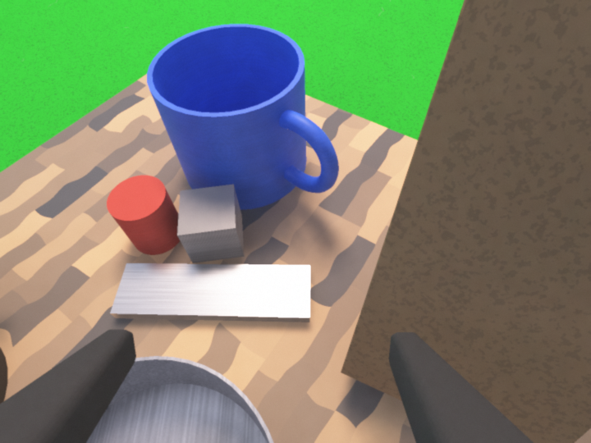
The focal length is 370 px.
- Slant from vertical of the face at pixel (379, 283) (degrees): 22
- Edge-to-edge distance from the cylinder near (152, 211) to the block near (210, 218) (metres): 0.006
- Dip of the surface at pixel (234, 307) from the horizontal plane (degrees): 0
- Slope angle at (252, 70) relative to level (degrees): 90
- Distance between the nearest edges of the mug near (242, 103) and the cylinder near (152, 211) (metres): 0.020
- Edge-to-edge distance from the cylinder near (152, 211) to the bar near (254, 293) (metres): 0.010
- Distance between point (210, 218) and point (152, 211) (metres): 0.031
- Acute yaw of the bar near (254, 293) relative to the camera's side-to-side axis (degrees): 2
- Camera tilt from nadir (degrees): 35
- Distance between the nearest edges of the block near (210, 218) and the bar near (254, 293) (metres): 0.004
